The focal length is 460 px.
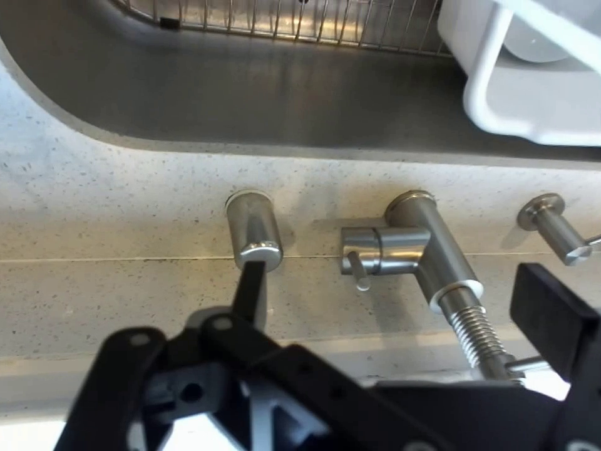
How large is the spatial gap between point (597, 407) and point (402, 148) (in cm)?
38.1

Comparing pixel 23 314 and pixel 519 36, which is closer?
pixel 23 314

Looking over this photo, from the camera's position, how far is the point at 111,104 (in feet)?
1.311

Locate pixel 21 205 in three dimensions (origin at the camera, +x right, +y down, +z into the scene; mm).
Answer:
(-234, -17, 386)

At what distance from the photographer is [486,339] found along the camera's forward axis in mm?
360

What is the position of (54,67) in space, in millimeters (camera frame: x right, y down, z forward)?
(-198, -127, 370)

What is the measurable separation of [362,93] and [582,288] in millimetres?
345

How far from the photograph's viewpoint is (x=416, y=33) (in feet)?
1.928

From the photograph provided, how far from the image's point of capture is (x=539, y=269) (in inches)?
5.87

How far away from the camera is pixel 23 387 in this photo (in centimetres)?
34.7

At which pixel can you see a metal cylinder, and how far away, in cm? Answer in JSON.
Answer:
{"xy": [253, 228], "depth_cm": 39.6}

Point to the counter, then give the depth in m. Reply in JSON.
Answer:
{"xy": [86, 206], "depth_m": 0.400}

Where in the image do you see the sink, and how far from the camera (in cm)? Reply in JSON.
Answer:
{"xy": [273, 94], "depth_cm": 47.5}

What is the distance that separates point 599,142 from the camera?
0.488m

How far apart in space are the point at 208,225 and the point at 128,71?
0.172 meters

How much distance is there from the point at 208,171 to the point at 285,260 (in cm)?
13.9

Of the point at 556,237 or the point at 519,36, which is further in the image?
the point at 519,36

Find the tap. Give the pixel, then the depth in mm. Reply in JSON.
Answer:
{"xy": [441, 253], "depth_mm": 410}

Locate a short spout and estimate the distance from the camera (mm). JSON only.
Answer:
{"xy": [560, 232], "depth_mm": 484}

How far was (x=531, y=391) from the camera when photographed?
3.75 inches

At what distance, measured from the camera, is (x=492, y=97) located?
0.472m

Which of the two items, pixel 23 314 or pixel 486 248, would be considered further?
pixel 486 248
